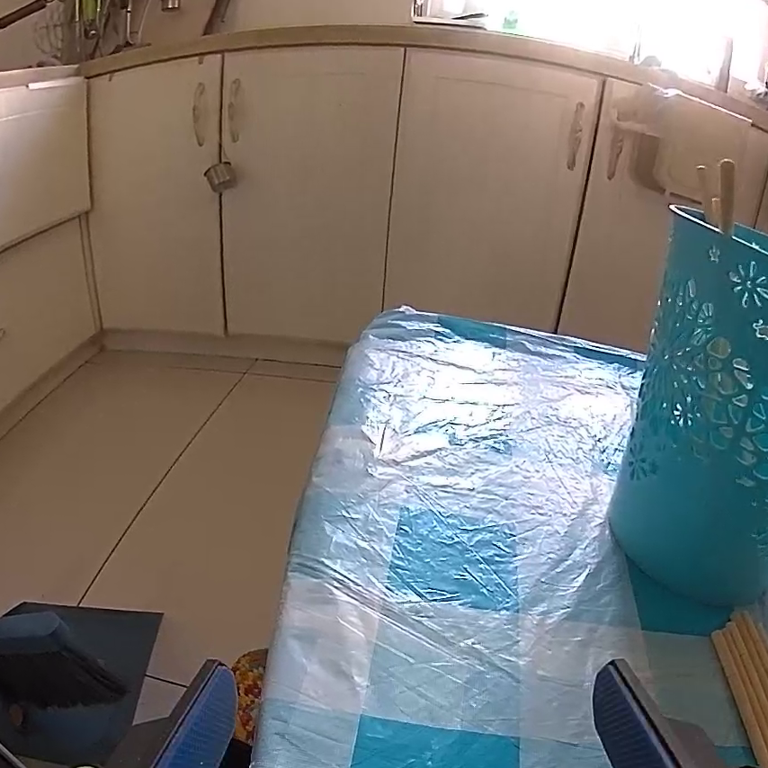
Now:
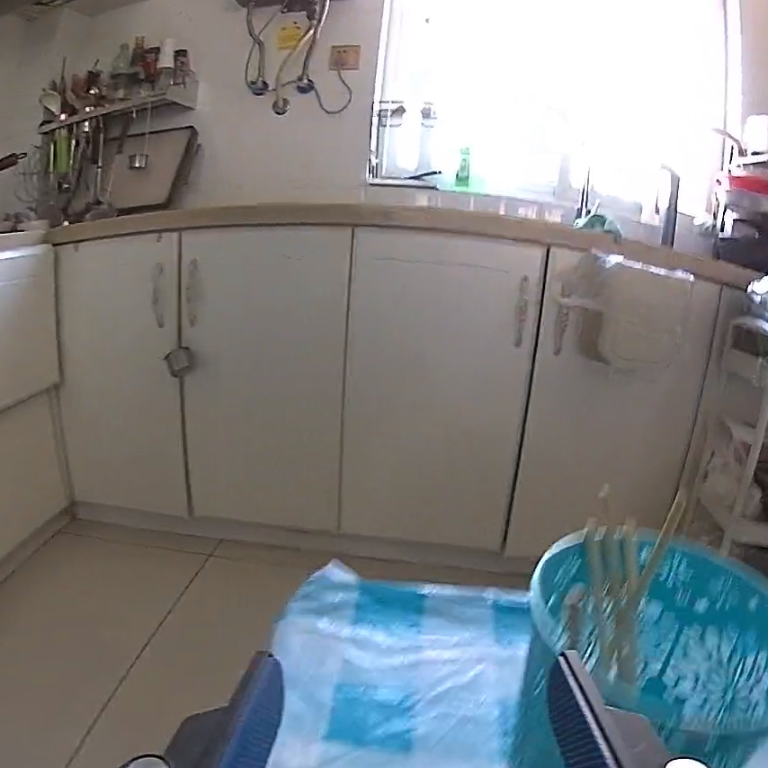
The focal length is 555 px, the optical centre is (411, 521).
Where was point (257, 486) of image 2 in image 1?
[297, 301]
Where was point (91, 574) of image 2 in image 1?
[121, 396]
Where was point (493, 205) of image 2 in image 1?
[542, 48]
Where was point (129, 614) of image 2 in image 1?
[162, 429]
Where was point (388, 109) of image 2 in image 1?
out of view
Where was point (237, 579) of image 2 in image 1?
[274, 393]
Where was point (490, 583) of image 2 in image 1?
hidden
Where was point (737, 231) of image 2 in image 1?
out of view
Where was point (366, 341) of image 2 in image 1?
[416, 154]
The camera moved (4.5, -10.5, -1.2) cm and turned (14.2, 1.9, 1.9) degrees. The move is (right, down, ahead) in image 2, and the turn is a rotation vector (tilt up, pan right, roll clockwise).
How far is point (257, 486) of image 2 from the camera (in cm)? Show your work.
Same point in image 1: (297, 301)
Lens distortion: too large to triangulate
Depth ≈ 121.8 cm
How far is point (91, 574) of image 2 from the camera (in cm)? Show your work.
Same point in image 1: (121, 396)
Lens distortion: too large to triangulate
Depth ≈ 113.3 cm
